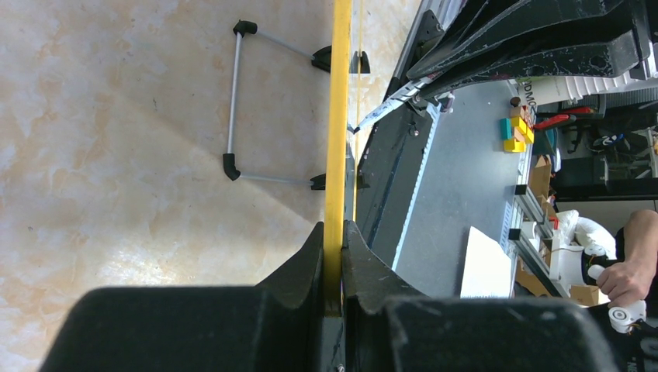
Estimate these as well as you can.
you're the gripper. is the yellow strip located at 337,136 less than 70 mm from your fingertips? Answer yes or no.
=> Yes
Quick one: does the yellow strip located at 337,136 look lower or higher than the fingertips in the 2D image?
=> Higher
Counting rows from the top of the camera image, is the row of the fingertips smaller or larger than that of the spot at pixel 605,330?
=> Smaller
